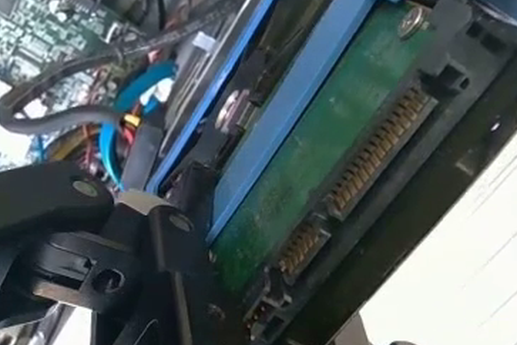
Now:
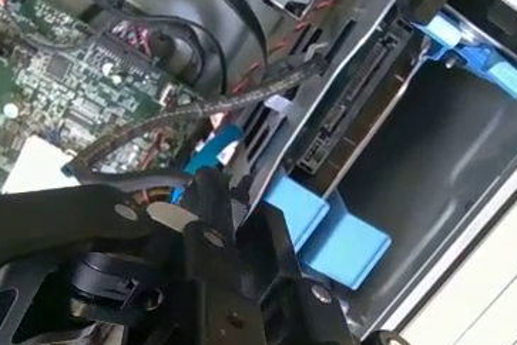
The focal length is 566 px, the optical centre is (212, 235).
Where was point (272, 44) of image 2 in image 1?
out of view
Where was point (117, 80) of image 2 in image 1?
[63, 18]
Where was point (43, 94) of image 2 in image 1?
out of view
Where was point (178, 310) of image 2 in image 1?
on the gripper
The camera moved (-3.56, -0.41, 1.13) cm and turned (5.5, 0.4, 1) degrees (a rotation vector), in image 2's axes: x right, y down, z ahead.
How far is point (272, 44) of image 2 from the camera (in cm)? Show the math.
Same point in image 1: out of view, so can't triangulate
Estimated depth ≈ 27.1 cm
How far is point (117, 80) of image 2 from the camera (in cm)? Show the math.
Same point in image 1: (63, 18)
Lens distortion: small
Without the rotation = (63, 18) rotated by (-5.5, -0.4, -1) degrees = (60, 80)
Parallax in x = 60 − 117 = -57 px
Pixels from centre = 60 − 212 = -152 px
Depth = (focal length × move right − pixels from centre × move ahead) / parallax = (566 × (-3.56) − (-152) × 1.13) / (-57) = (-2014.96 − (-171.76)) / (-57) = -1843.2 / (-57) = 32.3 cm
